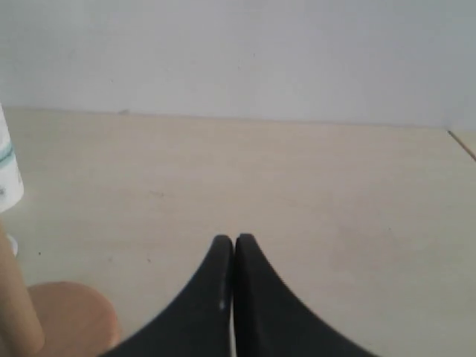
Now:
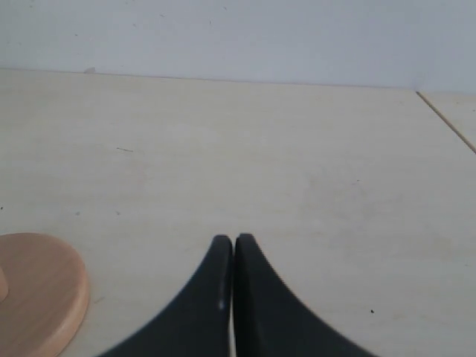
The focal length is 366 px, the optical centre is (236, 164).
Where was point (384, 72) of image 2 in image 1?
[413, 111]
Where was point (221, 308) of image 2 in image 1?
on the gripper
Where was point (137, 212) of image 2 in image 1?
[166, 259]
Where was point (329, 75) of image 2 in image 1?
[357, 114]
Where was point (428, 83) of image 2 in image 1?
[459, 122]
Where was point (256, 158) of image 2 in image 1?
[283, 203]
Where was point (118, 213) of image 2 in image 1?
[148, 260]
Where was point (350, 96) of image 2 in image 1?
[378, 135]
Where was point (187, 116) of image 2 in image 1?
[215, 157]
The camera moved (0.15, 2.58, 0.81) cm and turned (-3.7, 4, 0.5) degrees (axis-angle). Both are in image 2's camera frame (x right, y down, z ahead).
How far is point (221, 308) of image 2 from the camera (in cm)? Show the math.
Match in image 1: it moves with the camera, so can't triangulate
Depth ≈ 7.6 cm
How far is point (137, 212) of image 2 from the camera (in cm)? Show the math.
Match in image 1: (166, 259)
Lens distortion: small
With the camera's turn undone = (166, 259) rotated by (3.7, -4, -0.5) degrees = (141, 236)
Parallax in y = 236 - 212 = 24 px
Pixels from centre = 236 - 164 = 72 px
Depth = (focal length · move down - pixels from centre · move ahead) / parallax = (366 · 2.58 - 72 · 0.81) / 24 = (944.28 - 58.32) / 24 = 885.96 / 24 = 36.9 cm
